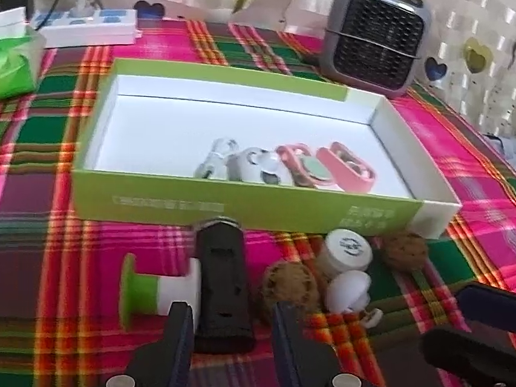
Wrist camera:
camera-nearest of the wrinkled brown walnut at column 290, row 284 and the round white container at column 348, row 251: The wrinkled brown walnut.
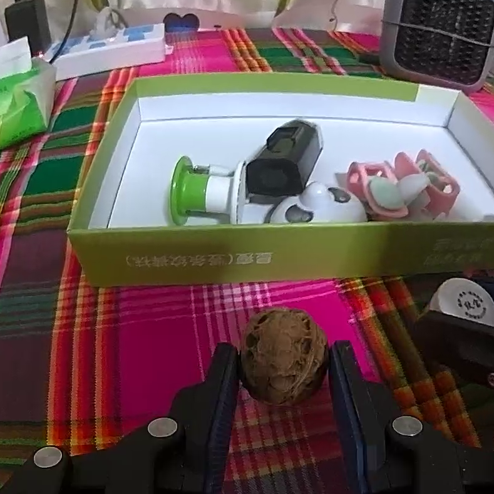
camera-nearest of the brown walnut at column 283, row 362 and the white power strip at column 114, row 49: The brown walnut.
